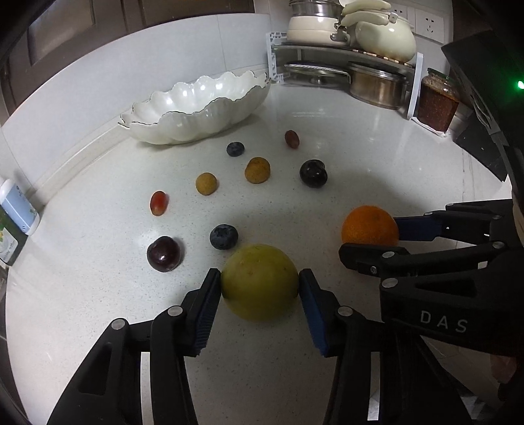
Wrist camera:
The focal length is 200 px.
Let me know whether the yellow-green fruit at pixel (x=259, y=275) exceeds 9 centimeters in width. no
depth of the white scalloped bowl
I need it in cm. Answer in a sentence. Along the camera's viewing axis, the white scalloped bowl is 22.6 centimeters out.
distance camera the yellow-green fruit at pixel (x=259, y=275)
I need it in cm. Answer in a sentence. Seen from the camera, the yellow-green fruit at pixel (x=259, y=275) lies at a depth of 9.8 centimeters.
